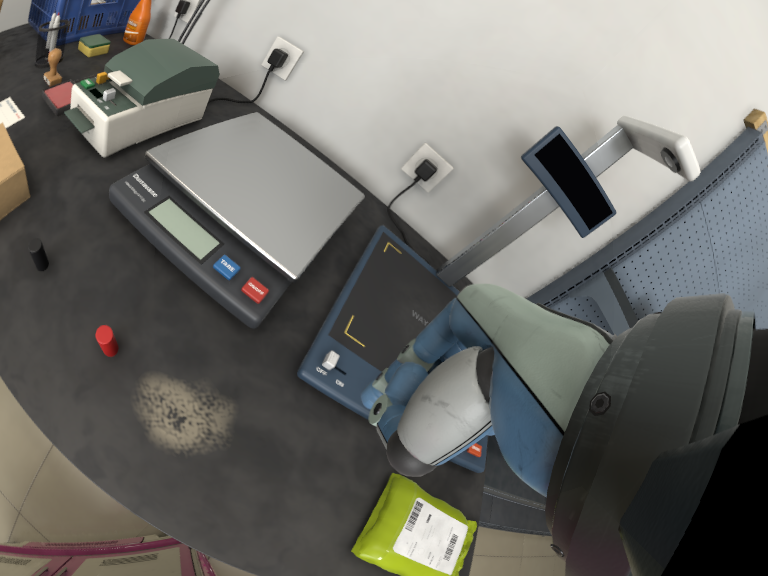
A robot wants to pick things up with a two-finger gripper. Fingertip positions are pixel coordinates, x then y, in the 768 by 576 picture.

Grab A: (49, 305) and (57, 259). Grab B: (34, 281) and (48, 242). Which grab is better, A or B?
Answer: B

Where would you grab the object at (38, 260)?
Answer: [[28, 269], [54, 252]]

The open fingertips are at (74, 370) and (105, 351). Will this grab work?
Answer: No

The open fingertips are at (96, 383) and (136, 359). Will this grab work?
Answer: No

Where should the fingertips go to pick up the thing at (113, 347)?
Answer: [[93, 354], [124, 336]]

